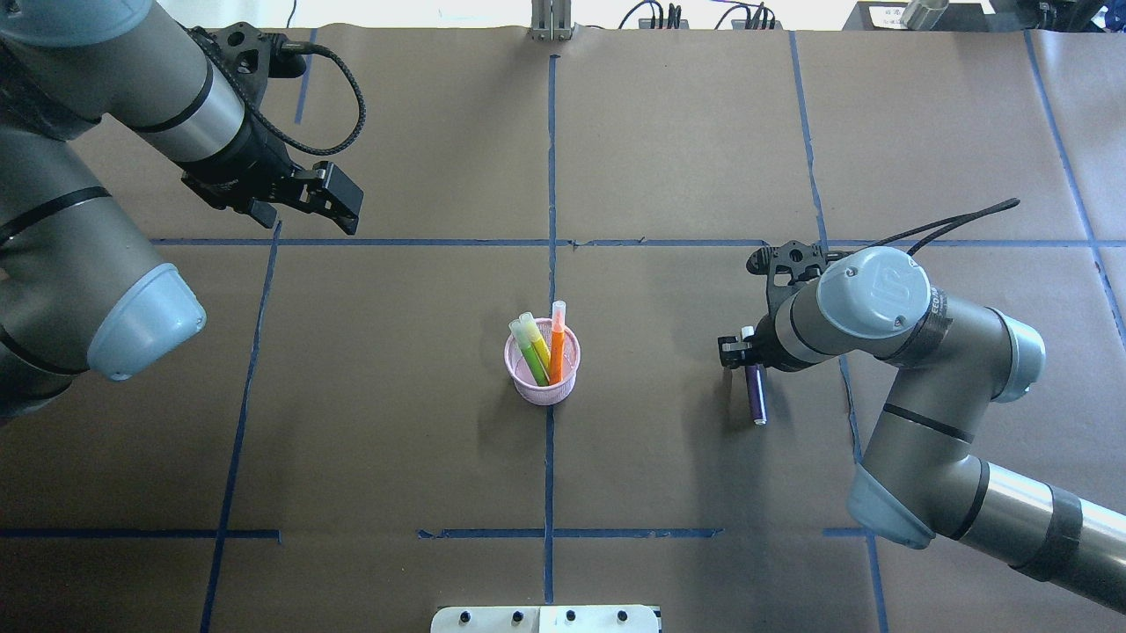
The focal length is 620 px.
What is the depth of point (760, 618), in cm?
72.7
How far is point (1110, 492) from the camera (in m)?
0.785
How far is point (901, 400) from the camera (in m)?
0.545
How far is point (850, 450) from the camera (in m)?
0.792
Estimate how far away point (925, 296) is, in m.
0.502
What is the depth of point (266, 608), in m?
0.720
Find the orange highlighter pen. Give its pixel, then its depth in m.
(557, 326), 0.740 m
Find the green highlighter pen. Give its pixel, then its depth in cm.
(520, 334), 74.2 cm
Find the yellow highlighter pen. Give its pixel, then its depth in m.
(534, 331), 0.750 m
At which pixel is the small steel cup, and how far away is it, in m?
(917, 14), 1.075 m
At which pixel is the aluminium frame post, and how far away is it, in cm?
(551, 19), 99.2 cm
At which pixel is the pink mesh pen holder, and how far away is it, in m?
(561, 394), 0.804 m
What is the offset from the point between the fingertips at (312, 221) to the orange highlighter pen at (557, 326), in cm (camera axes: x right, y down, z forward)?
25.3, 11.0, 10.1
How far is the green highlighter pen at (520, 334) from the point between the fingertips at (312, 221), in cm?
26.1
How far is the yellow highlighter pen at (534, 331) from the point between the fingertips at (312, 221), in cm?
27.7
